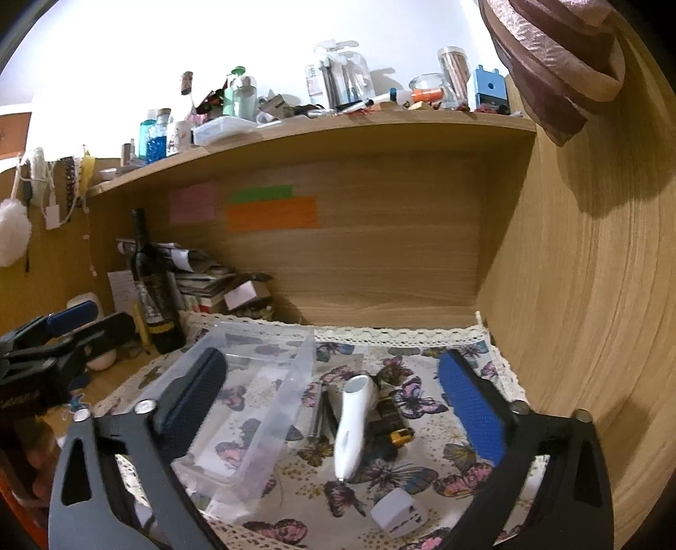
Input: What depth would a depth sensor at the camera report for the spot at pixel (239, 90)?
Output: The spot at pixel (239, 90) sits about 34 centimetres away.
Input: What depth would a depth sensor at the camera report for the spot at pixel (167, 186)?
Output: The spot at pixel (167, 186) sits about 50 centimetres away.
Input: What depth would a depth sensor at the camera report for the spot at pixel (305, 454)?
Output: The spot at pixel (305, 454) sits about 24 centimetres away.
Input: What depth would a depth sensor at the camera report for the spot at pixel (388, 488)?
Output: The spot at pixel (388, 488) sits about 19 centimetres away.
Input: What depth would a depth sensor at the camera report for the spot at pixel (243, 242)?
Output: The spot at pixel (243, 242) sits about 54 centimetres away.
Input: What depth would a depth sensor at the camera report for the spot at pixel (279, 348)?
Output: The spot at pixel (279, 348) sits about 43 centimetres away.
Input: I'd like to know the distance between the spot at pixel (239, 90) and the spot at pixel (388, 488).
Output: About 59 centimetres.
